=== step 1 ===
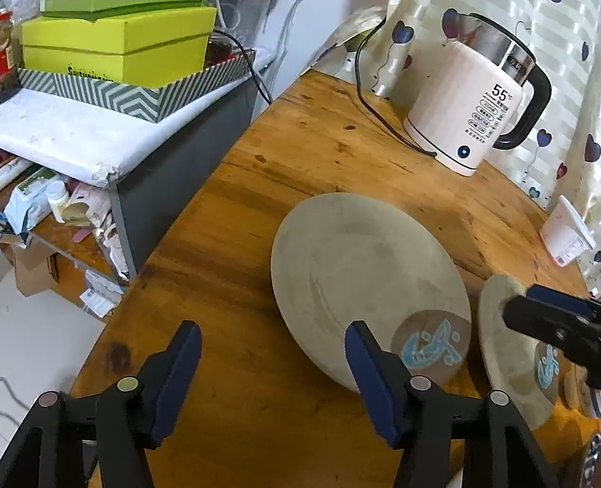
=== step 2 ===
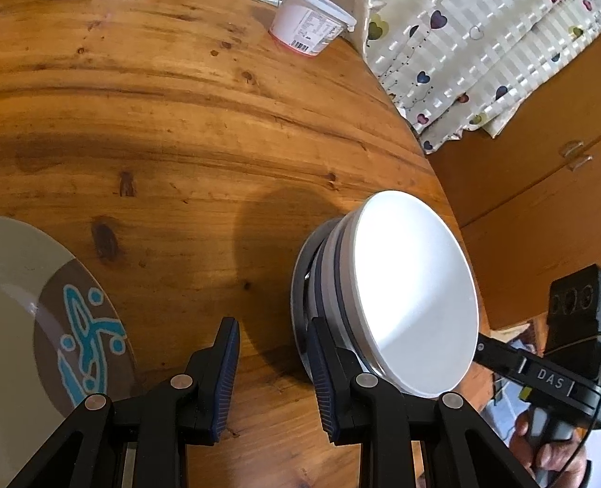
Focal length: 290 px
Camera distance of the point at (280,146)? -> It's 23.9cm away.
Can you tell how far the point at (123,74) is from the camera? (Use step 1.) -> Roughly 20.2cm.
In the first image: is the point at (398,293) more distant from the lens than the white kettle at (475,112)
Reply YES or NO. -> NO
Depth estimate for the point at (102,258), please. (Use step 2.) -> The point at (102,258) sits about 12.5cm away.
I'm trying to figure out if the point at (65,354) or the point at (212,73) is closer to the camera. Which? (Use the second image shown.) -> The point at (65,354), I think.
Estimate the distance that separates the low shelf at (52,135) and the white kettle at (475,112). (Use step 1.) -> roughly 50.3cm
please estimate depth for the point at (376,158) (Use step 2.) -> Depth: 33.2cm.
